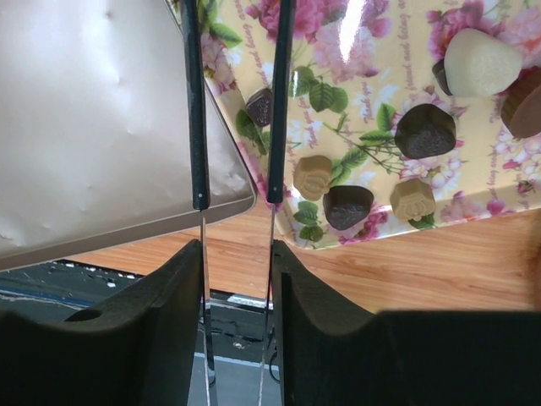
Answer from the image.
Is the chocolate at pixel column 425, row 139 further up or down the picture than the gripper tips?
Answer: Up.
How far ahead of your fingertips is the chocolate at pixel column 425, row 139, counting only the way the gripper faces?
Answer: 7 cm forward.
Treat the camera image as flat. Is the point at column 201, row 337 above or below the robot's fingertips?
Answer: Below.
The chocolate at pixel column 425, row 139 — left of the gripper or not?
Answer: Nope.
